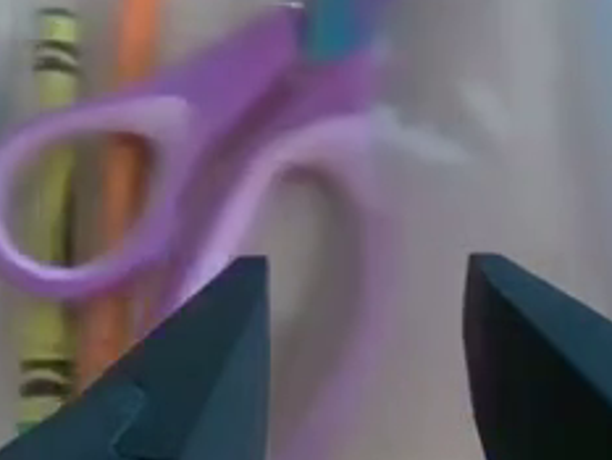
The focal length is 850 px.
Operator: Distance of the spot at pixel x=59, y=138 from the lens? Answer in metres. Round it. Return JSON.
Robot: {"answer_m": 0.16}
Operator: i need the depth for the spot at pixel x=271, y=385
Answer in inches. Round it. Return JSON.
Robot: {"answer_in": 6}
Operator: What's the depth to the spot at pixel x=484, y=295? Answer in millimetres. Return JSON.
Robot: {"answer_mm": 94}
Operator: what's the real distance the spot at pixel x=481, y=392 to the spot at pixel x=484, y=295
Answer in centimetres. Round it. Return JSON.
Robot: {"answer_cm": 1}
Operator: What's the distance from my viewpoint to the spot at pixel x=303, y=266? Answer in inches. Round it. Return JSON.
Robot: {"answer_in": 7}
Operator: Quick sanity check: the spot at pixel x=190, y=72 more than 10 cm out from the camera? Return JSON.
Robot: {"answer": true}
